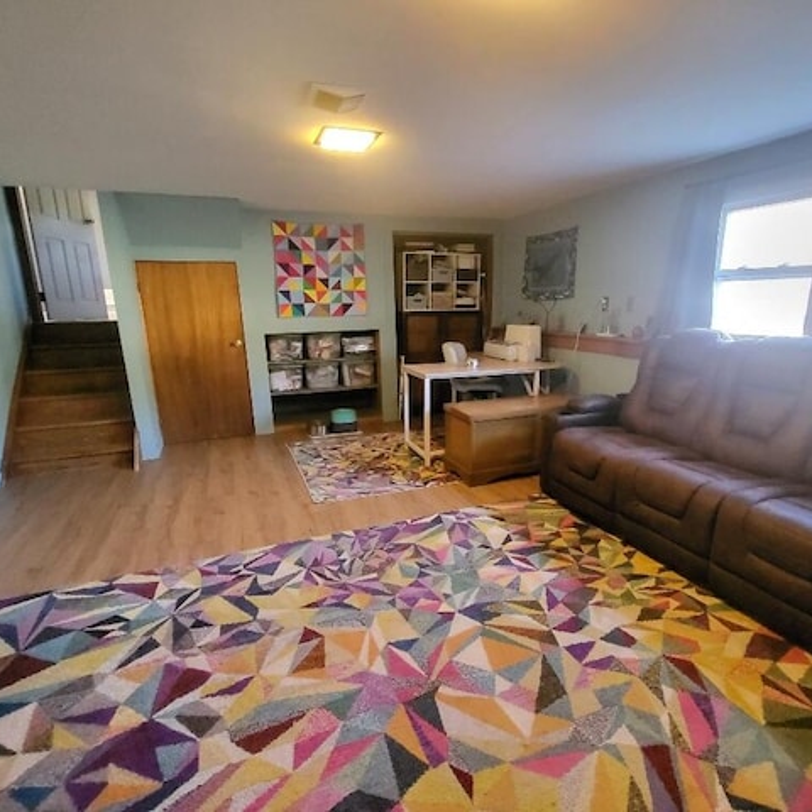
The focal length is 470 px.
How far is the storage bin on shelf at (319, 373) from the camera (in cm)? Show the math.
Edge pixels: (304, 375), (339, 375)
True size ≈ 38.0 cm
Apparent size = 339 − 304 = 35 px
Distance = focal length × true size / apparent size = 470 × 38.0 / 35 = 510.3 cm
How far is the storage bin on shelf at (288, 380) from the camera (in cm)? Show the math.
Edge pixels: (269, 379), (303, 379)
True size ≈ 36.1 cm
Apparent size = 303 − 269 = 34 px
Distance = focal length × true size / apparent size = 470 × 36.1 / 34 = 499.0 cm
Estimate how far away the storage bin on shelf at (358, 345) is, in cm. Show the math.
Edge pixels: (341, 345), (375, 343)
True size ≈ 37.9 cm
Apparent size = √((375 − 341)² + (345 − 343)²) = 34 px
Distance = focal length × true size / apparent size = 470 × 37.9 / 34 = 523.9 cm
